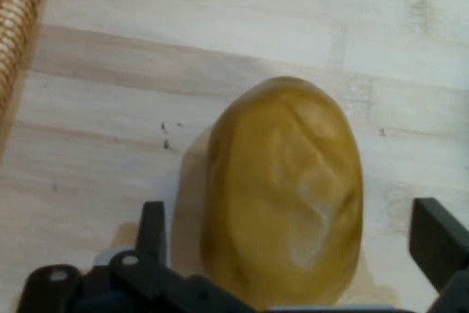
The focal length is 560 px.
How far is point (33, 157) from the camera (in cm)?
23.3
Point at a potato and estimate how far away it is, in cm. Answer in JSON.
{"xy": [282, 224], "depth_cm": 17.3}
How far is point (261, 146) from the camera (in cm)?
18.2
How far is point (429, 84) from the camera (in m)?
0.26
